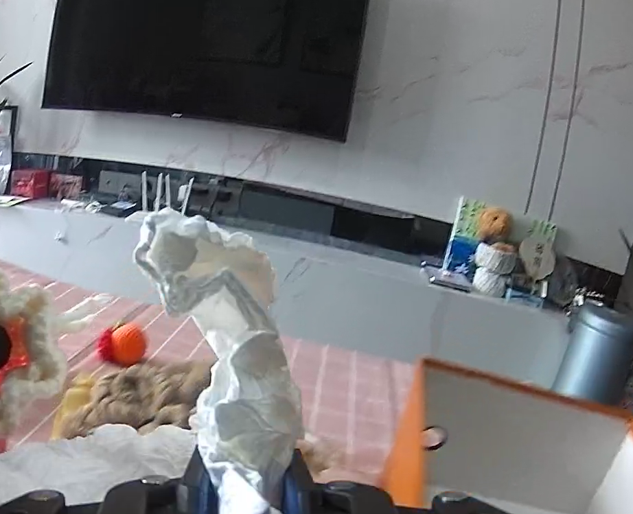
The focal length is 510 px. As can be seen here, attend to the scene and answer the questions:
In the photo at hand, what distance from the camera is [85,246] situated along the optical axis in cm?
174.4

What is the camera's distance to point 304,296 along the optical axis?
1.69 meters

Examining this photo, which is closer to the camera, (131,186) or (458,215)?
(458,215)

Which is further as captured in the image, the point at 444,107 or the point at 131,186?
the point at 131,186

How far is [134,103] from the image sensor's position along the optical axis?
1787 mm

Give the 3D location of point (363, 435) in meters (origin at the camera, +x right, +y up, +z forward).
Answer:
(0.049, -0.174, 0.488)

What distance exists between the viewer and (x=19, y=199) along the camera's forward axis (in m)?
1.85

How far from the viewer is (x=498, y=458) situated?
40.4 cm

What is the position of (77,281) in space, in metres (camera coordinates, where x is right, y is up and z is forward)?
(-0.880, -0.073, 1.773)

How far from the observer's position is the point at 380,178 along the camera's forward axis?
184.8cm

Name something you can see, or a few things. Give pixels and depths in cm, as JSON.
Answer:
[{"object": "crumpled white paper wad", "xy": [245, 399], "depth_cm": 11.6}]

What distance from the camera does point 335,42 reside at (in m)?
1.67

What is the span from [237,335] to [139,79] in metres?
1.89

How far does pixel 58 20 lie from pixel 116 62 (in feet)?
1.16

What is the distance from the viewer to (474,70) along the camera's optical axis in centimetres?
173.3

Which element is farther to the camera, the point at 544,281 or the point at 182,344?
the point at 544,281

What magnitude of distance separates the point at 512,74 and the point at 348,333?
1119 millimetres

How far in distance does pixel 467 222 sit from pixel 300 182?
2.032 feet
